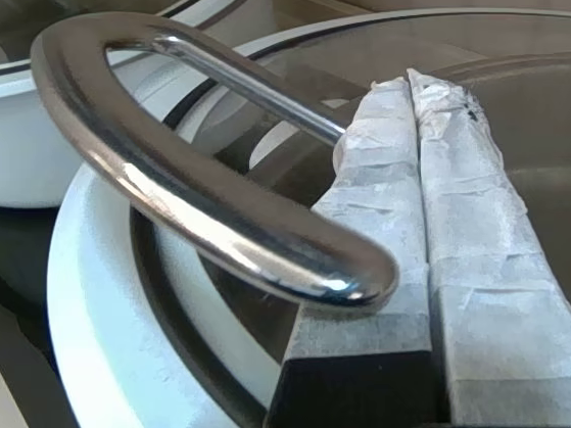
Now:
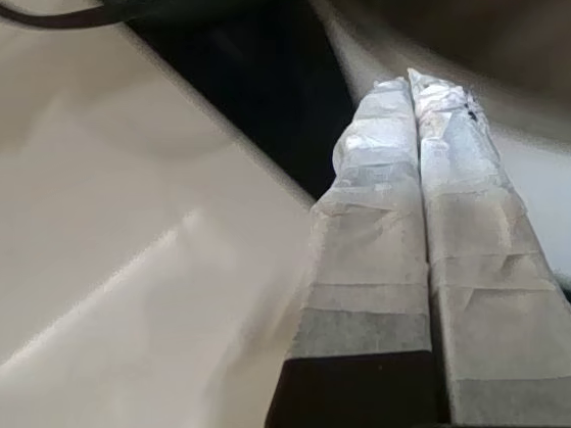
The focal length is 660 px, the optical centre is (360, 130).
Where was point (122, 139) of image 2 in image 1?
out of view
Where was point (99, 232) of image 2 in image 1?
out of view
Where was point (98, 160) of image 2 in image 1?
out of view
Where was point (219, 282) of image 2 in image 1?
out of view
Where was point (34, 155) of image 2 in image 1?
out of view
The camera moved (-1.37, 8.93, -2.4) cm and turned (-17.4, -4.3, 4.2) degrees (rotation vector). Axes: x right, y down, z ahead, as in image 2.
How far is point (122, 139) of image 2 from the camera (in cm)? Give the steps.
Match in image 1: out of view, so can't triangulate
Depth ≈ 38.3 cm
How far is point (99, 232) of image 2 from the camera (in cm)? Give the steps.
Match in image 1: out of view, so can't triangulate
Depth ≈ 34.4 cm
